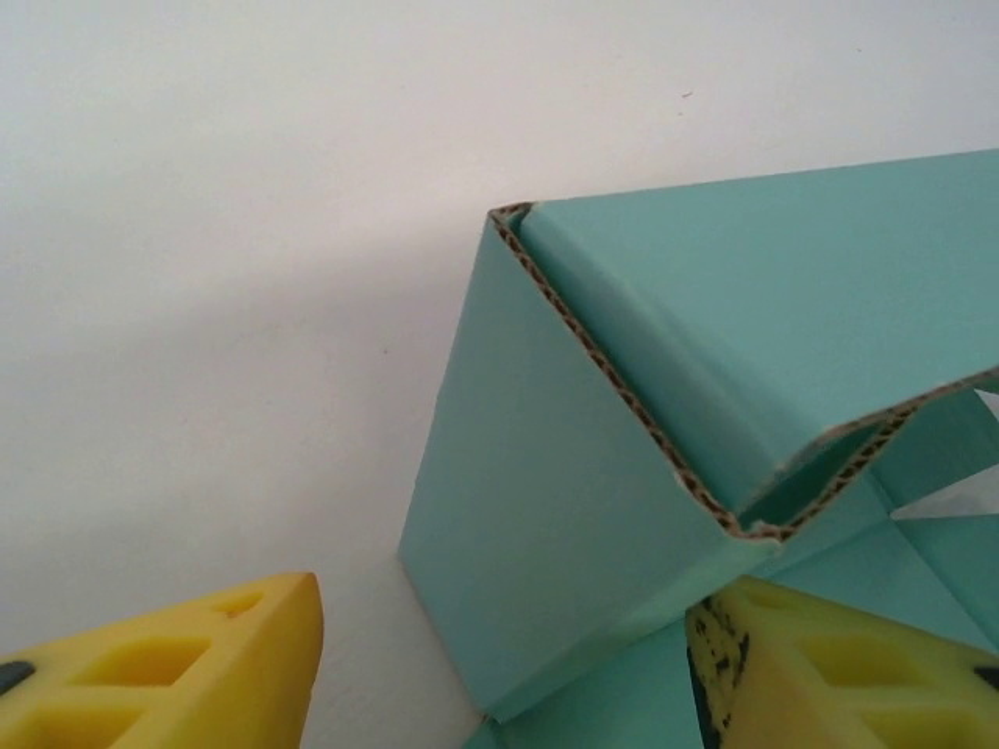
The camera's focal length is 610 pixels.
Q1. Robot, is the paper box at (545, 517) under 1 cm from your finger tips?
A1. no

